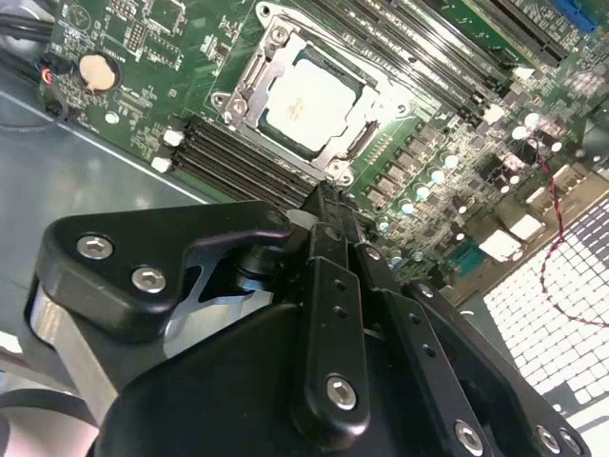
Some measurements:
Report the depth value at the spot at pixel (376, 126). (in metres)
The camera is 0.23 m from the spot at pixel (376, 126).
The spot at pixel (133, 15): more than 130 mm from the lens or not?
Yes
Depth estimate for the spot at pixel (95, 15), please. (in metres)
About 0.20 m.
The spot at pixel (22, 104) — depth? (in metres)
The spot at pixel (22, 104) sits about 0.22 m away.
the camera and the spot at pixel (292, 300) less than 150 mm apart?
Yes
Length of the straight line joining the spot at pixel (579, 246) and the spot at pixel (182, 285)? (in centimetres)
Approximately 23 cm.
